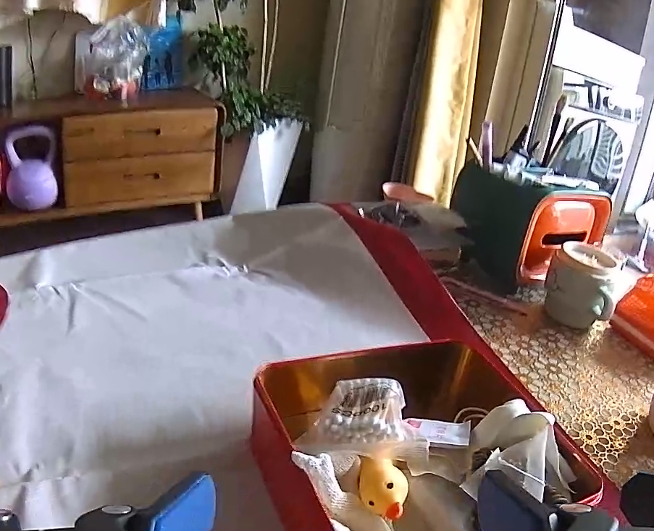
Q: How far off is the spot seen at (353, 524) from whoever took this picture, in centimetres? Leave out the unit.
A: 25.8
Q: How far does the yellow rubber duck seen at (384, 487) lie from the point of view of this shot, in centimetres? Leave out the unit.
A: 26.5
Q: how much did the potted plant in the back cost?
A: there's no way to tell its price from the photo.
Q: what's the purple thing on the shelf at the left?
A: it's a kettlebell.
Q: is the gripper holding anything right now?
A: no, nothing
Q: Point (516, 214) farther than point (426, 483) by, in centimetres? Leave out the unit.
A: 31.2
